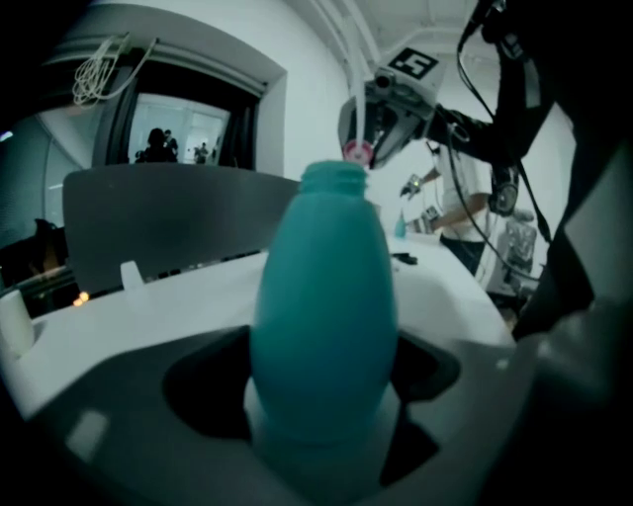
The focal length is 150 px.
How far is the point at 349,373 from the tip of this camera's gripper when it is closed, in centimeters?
5.7

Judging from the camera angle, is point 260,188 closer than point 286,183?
Yes

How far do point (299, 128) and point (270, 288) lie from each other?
0.995 m

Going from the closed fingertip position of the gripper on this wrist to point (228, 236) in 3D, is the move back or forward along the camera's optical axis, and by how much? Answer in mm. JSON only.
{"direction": "forward", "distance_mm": 251}

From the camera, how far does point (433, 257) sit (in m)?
0.454

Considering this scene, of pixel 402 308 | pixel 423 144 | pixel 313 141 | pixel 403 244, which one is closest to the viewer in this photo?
pixel 402 308

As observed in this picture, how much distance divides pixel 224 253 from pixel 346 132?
0.382m

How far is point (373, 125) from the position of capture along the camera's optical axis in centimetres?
17.5

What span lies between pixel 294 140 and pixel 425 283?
0.889 metres

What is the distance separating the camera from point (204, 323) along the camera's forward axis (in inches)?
5.79

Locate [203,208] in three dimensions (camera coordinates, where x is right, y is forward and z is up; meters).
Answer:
(-0.270, 0.291, 0.107)

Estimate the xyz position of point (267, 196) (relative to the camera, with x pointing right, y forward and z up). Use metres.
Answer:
(-0.157, 0.434, 0.179)

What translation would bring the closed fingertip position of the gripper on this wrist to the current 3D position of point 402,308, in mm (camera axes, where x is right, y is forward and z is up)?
(114, 82, -28)

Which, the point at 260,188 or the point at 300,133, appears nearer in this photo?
the point at 260,188

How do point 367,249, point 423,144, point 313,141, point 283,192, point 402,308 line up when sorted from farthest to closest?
point 423,144, point 313,141, point 283,192, point 402,308, point 367,249

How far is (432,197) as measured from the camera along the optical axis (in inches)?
50.90

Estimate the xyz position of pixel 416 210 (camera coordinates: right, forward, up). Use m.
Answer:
(1.092, 1.433, 0.469)

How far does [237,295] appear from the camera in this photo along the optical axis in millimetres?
223

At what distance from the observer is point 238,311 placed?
181mm

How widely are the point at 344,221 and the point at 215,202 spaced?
38.1 centimetres

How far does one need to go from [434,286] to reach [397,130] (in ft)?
0.920

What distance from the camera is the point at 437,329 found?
0.461ft

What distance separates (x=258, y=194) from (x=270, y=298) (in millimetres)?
428

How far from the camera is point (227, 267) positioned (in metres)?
0.343

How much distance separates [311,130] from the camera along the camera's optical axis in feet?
2.645

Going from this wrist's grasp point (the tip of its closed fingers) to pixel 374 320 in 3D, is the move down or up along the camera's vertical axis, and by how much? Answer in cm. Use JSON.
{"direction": "up", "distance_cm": 2.5}

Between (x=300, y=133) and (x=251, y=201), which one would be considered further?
(x=300, y=133)
